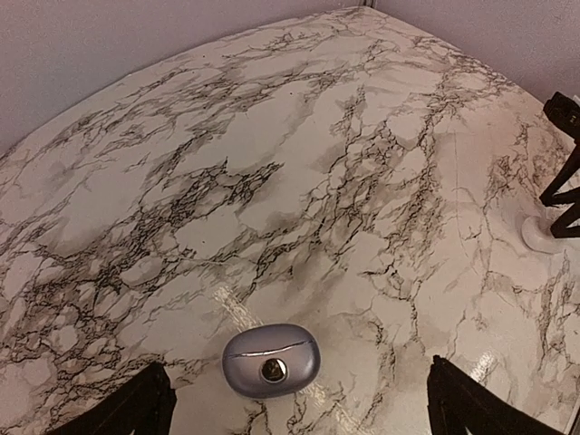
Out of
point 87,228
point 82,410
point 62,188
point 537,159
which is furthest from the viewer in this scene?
point 537,159

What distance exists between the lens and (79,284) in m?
0.217

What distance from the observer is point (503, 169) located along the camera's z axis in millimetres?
324

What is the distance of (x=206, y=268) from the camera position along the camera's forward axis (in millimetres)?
235

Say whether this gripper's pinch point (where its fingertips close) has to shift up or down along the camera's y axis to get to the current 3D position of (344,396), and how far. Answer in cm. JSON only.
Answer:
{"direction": "down", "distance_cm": 6.6}

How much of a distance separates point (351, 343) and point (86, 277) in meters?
0.226

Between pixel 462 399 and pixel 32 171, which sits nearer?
pixel 462 399

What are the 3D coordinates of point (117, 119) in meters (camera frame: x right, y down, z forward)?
(-0.232, -0.136, 0.337)

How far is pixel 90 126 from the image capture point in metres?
0.331

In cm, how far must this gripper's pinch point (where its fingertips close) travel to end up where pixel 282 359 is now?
8.8

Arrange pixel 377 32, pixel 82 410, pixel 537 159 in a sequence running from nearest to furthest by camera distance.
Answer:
pixel 82 410 → pixel 537 159 → pixel 377 32

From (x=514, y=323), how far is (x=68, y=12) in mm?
632

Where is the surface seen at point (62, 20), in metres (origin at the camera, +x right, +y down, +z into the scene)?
(-0.317, -0.276, 0.267)

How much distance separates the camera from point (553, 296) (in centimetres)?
23.1

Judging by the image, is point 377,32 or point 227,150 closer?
point 227,150

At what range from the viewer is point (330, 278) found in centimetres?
23.7

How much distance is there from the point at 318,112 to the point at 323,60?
14.8cm

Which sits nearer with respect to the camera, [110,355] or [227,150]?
[110,355]

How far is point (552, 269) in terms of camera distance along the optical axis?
248 mm

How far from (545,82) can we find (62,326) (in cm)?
85.6

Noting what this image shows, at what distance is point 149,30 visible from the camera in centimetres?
38.0

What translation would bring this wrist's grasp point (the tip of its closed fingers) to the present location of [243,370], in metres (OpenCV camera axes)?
(-0.033, 0.036, 0.078)

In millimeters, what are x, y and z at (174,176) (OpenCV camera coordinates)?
(-120, -47, 286)

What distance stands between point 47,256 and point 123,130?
7.04 inches

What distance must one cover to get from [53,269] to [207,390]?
0.603ft

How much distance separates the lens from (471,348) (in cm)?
20.6

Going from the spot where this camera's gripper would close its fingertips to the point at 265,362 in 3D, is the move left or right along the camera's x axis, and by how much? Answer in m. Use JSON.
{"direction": "left", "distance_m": 0.019}
